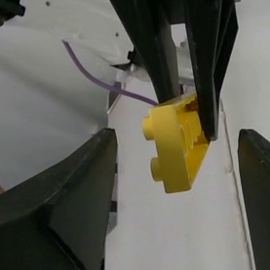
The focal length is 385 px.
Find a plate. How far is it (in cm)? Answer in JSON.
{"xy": [178, 153], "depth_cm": 13.8}
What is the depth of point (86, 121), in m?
1.350
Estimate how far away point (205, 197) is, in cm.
60.4
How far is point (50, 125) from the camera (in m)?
1.324
